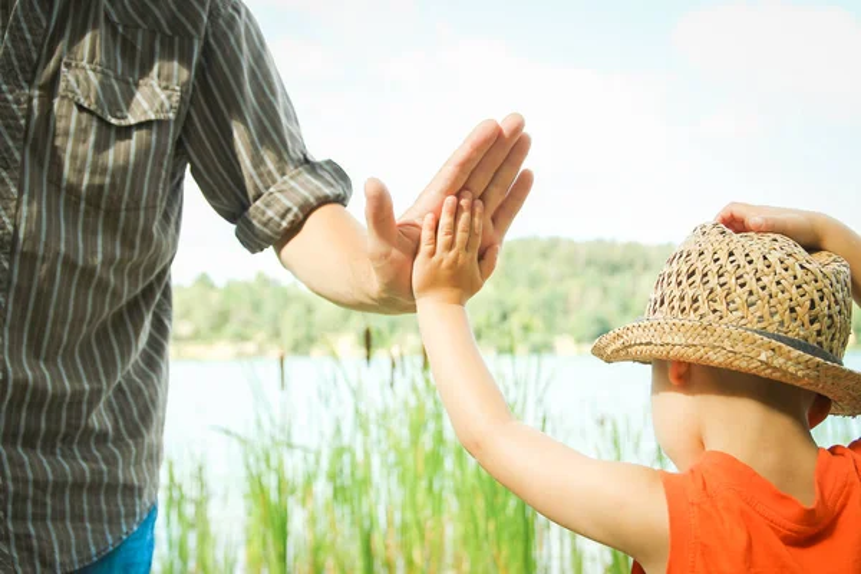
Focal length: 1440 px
If you stretched a string from the hat crown at x=756, y=287 straight to the shirt pocket at x=112, y=137, how long would it be?
=> 0.61 m.
Grasp planning: width of the shirt pocket?
=> 0.12 m.
Could you estimate how far the hat crown is from the camera?
=> 1.27 m.
Can you tell how far the shirt pocket is from the camera?
=> 1.36 m.
